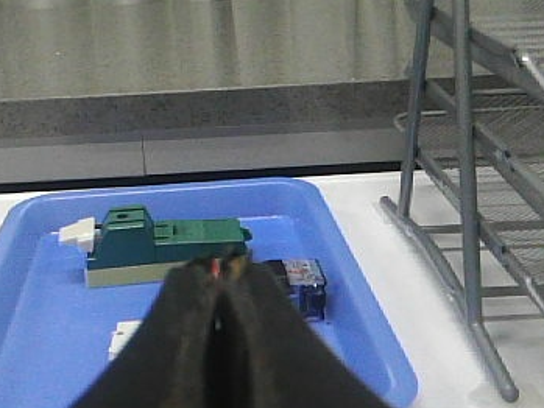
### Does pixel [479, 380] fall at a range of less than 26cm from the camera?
no

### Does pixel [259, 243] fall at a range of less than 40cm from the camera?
no

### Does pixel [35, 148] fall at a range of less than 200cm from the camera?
yes

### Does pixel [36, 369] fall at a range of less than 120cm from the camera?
yes

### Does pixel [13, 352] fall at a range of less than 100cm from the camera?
yes

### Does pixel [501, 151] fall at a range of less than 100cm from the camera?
yes

